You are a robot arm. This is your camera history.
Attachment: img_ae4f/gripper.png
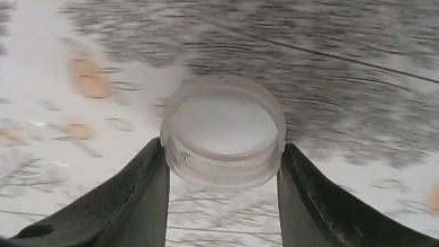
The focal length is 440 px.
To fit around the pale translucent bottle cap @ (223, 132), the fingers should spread 40 mm.
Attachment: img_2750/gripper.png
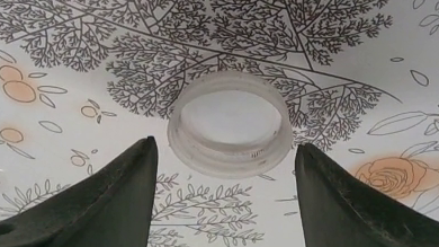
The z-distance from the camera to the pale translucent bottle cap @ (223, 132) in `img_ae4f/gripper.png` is 139 mm.
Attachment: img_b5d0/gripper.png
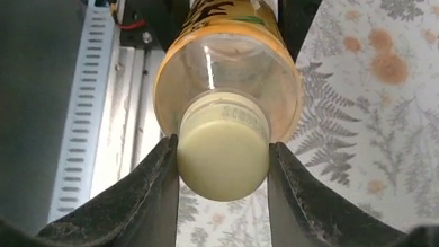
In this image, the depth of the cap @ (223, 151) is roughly 138 mm.
